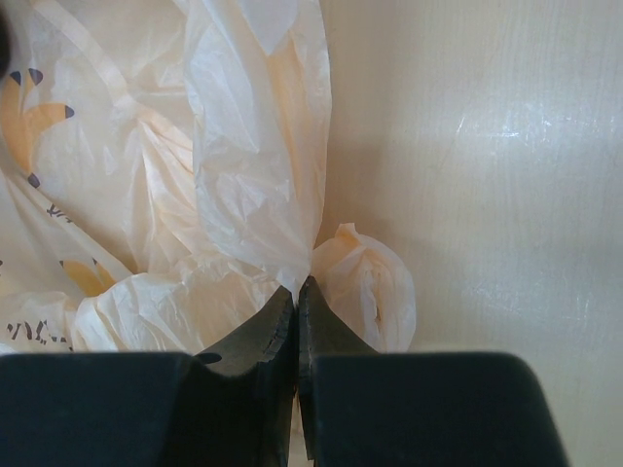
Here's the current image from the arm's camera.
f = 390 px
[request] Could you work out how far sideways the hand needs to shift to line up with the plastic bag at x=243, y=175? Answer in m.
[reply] Left 0.021 metres.
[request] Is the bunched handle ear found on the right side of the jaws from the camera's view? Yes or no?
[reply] Yes.
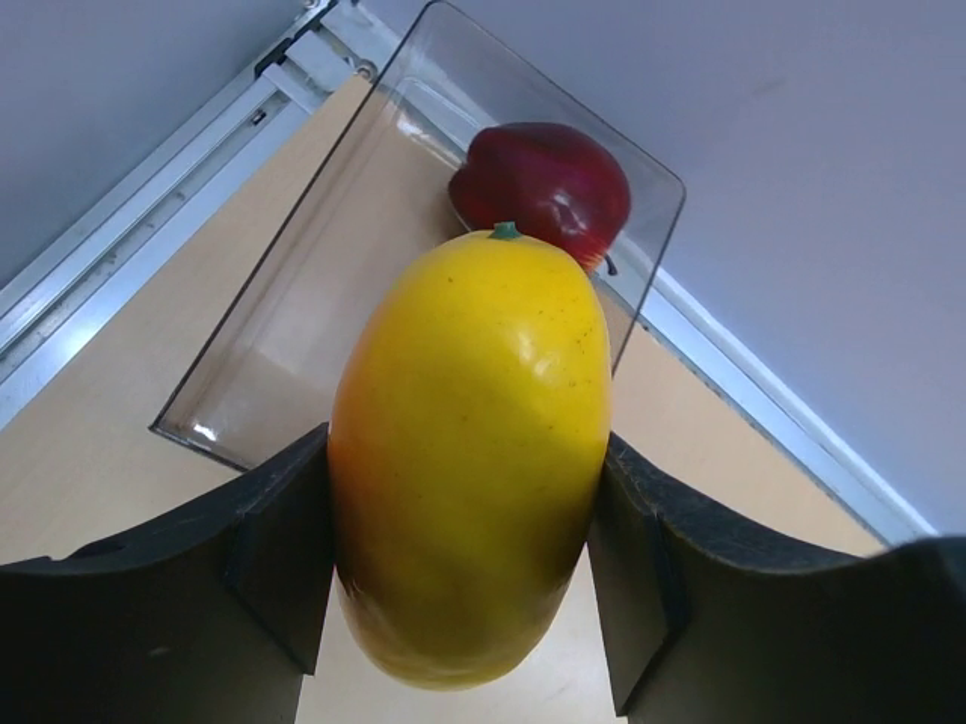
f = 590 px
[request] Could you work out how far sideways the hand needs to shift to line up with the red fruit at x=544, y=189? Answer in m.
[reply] Right 0.033 metres.
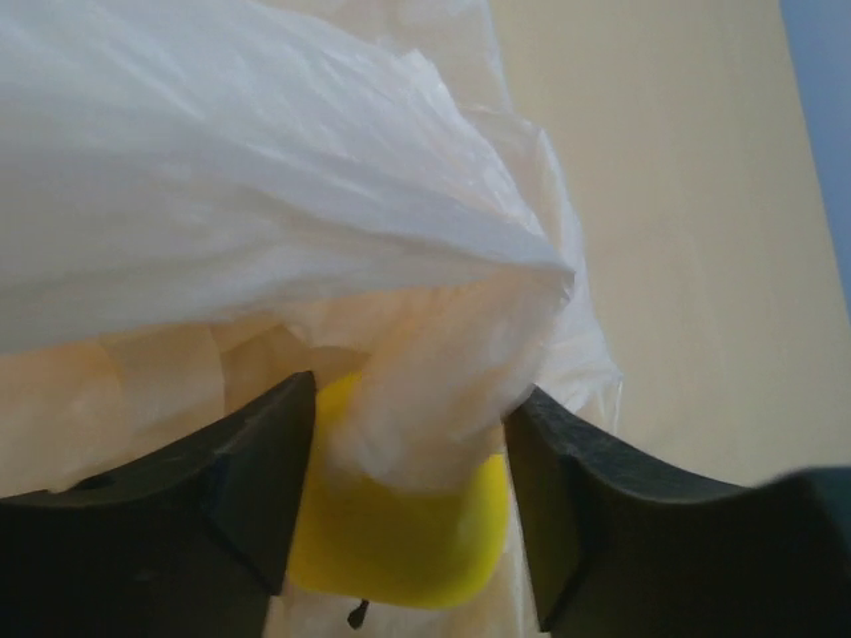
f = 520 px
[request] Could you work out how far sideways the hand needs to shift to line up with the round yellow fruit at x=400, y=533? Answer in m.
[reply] Left 0.002 metres.
